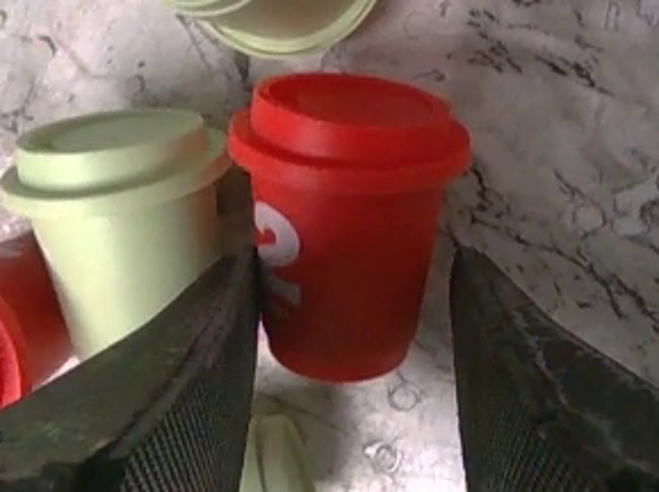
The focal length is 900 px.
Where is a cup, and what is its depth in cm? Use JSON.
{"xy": [350, 156], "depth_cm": 12.2}
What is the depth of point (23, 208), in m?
0.131
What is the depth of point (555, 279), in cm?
15.4
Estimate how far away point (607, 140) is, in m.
0.149
